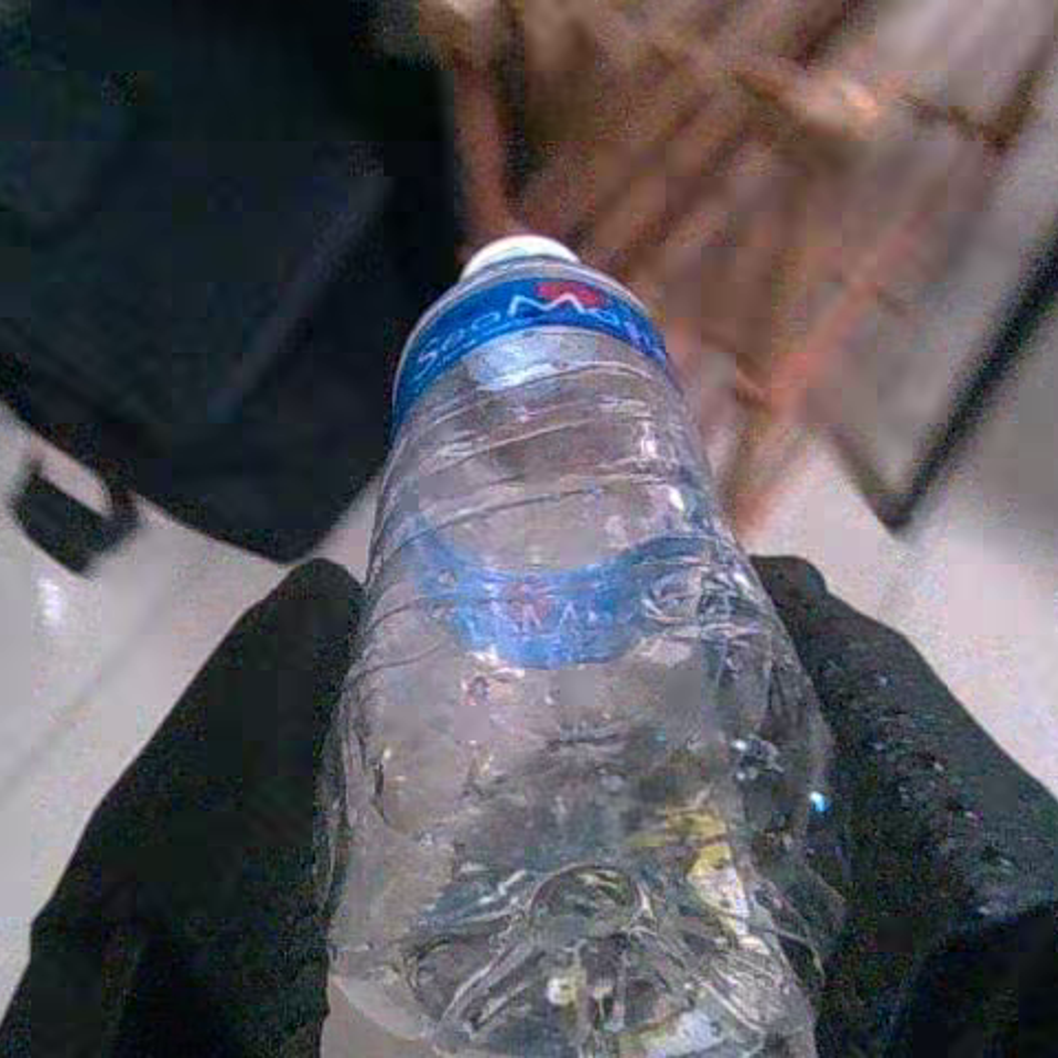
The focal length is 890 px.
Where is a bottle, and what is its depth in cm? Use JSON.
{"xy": [574, 794], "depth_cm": 6.5}
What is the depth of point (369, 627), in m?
0.082
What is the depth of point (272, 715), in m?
0.072
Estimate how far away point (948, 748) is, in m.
0.064
